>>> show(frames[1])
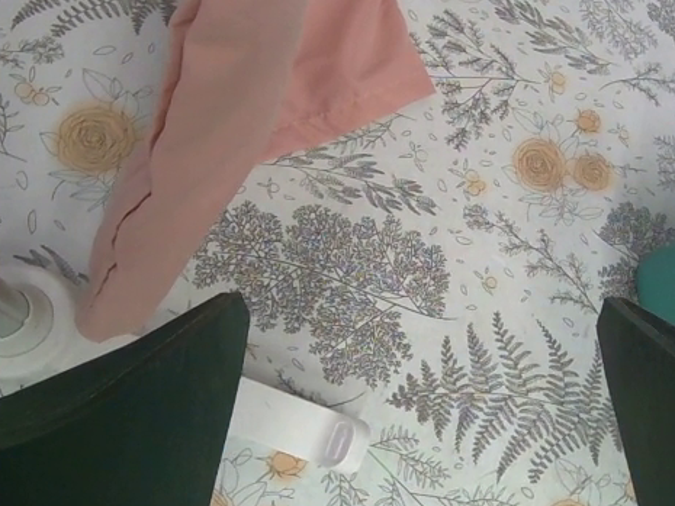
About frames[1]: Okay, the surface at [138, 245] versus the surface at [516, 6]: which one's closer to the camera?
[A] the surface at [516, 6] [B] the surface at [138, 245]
[B]
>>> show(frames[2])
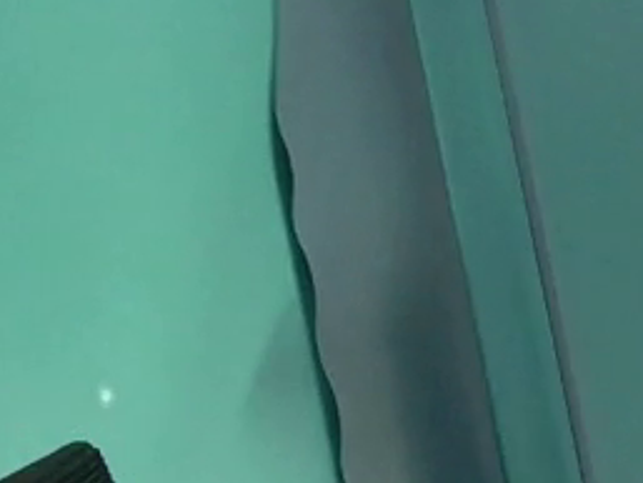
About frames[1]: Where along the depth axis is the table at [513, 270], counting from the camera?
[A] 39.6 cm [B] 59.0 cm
[A]
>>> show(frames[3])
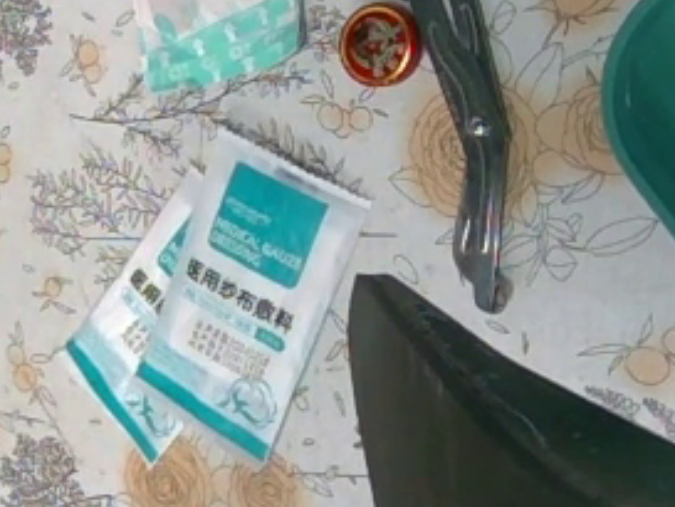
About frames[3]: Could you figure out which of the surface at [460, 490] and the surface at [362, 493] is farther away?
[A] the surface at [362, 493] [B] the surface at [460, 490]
[A]
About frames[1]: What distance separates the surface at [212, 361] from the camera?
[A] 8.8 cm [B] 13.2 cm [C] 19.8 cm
[B]
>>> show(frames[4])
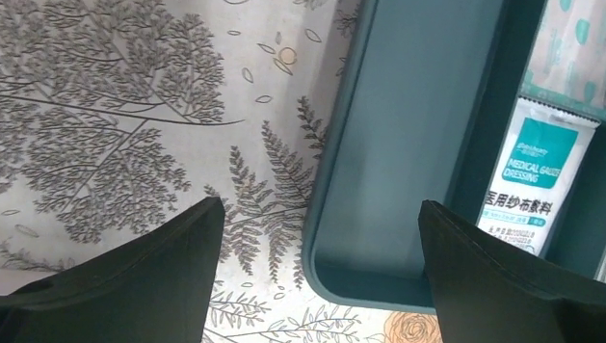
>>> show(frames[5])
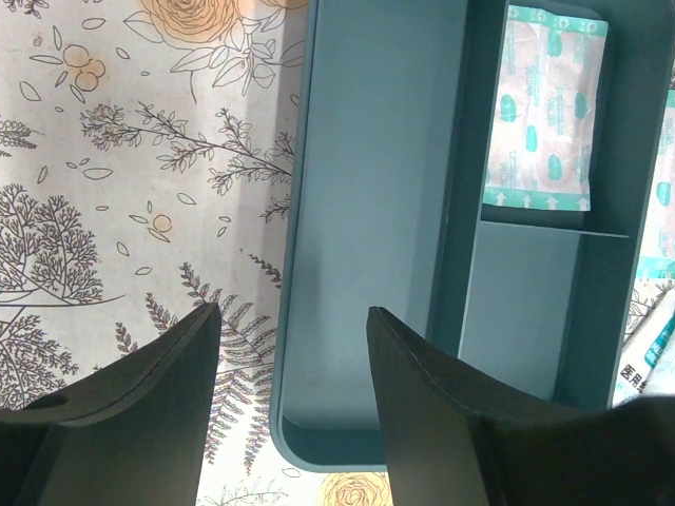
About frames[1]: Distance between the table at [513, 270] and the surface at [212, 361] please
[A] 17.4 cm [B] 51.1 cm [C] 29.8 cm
[C]
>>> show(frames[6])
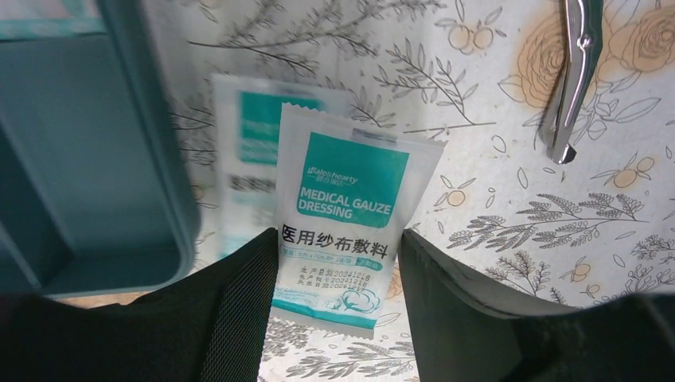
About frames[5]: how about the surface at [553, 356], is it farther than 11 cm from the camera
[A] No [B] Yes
[B]
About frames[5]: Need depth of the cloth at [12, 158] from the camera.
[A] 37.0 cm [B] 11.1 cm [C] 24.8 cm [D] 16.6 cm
[D]
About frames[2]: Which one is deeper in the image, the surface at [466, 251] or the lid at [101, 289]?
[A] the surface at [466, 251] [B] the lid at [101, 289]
[B]
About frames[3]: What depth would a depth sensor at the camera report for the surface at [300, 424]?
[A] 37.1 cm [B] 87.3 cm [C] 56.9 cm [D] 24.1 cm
[A]
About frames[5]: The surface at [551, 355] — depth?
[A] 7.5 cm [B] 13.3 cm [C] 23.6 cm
[C]
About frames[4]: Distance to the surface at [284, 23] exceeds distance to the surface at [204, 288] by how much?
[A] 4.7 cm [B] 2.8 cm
[A]
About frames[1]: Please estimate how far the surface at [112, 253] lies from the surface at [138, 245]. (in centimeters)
1.1 cm
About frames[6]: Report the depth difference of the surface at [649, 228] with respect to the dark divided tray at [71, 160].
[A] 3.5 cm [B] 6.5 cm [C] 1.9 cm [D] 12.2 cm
[A]
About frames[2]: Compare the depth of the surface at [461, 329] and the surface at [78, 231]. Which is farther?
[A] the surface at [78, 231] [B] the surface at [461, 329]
[A]
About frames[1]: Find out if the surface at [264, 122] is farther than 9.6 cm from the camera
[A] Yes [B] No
[A]
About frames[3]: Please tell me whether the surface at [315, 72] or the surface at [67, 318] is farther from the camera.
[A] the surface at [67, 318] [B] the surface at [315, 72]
[A]
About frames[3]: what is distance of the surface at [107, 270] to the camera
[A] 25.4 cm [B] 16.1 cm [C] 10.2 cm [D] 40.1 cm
[D]
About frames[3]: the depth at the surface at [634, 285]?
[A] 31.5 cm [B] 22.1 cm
[A]
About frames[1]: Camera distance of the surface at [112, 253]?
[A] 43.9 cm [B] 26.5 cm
[B]
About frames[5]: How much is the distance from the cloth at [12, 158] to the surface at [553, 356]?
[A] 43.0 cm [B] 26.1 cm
[B]
